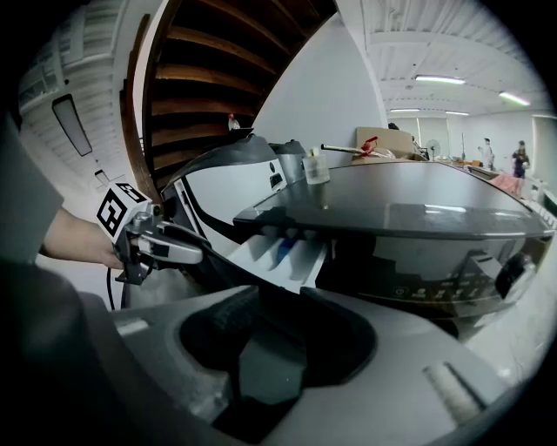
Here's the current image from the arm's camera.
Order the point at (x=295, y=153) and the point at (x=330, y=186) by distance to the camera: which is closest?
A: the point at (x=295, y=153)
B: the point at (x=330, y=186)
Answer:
B
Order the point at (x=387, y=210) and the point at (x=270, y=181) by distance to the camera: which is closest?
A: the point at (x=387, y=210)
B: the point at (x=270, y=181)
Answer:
A
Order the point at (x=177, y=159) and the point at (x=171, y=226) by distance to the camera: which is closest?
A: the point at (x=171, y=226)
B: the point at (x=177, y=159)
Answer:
A
